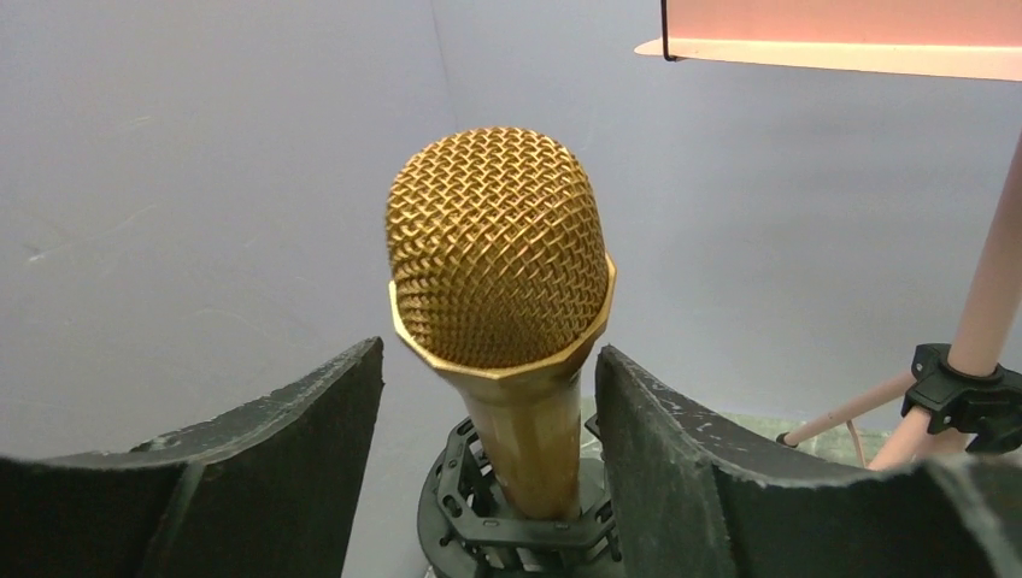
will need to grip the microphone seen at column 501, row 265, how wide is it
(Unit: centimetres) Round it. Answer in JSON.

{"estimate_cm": 4}

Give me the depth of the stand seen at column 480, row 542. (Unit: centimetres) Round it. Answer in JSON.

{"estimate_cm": 20}

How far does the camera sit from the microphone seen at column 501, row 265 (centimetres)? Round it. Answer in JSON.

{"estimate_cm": 9}

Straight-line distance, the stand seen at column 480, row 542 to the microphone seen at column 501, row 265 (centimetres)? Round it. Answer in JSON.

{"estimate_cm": 15}

